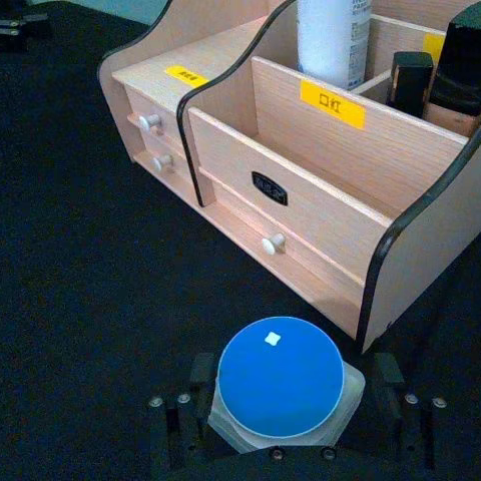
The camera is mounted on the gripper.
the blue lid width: 5.2 centimeters
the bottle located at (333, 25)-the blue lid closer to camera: the blue lid
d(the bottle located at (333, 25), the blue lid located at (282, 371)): 19.0 centimeters
